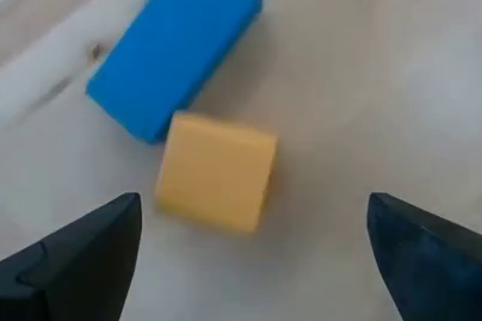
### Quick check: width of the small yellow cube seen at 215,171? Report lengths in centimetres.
About 3.1 cm

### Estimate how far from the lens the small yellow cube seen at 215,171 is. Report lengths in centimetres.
About 10.9 cm

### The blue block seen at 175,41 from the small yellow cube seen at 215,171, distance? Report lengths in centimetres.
About 4.3 cm

